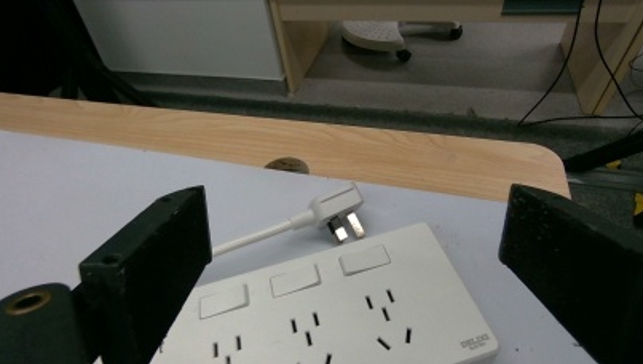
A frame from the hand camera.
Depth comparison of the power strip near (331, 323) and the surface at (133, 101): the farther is the surface at (133, 101).
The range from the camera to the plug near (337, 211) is 239 mm.
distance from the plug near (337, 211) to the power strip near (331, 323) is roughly 75 mm
